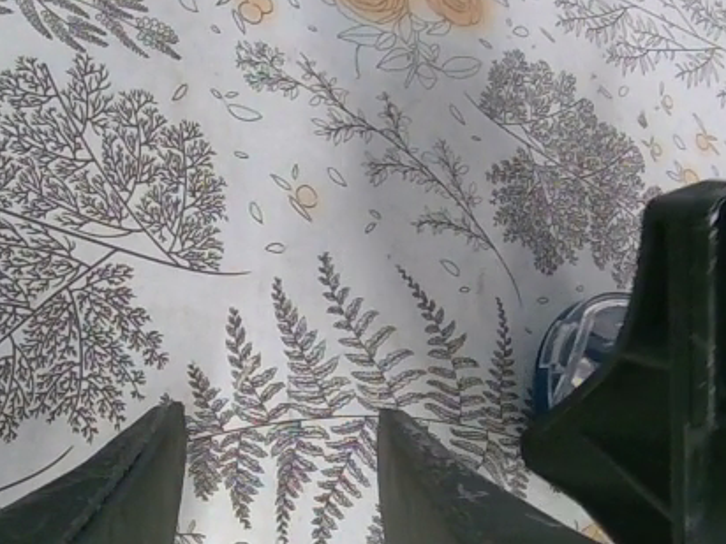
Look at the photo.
Is the surface at (87, 321) nearer the camera than the surface at (679, 270), or is it the reverse? surface at (679, 270)
Is the surface at (652, 115) nearer the camera than the surface at (166, 95), or is it the reverse? surface at (166, 95)
What's the distance to the surface at (129, 356) from the camera position in metres? 0.197
Let me check the distance from the surface at (679, 270) to the surface at (129, 356). Measure in metres. 0.134
